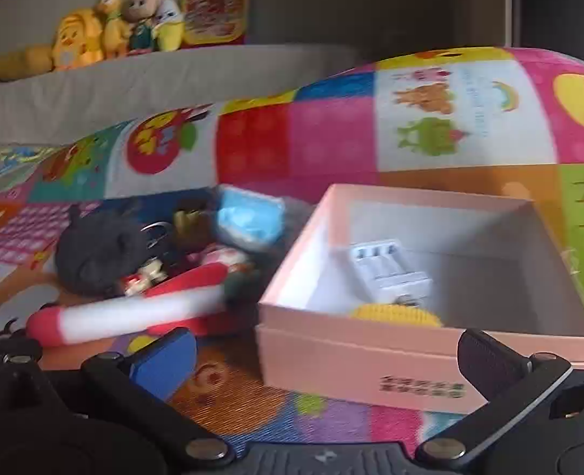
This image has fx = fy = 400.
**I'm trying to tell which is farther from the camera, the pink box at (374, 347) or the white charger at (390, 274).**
the white charger

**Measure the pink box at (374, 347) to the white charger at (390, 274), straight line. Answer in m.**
roughly 0.152 m

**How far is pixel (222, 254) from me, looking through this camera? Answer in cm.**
roughly 33.9 cm

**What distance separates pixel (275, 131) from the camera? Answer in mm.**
roughly 469 mm

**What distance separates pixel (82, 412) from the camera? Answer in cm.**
roughly 8.2 cm

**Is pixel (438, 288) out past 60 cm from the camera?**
no

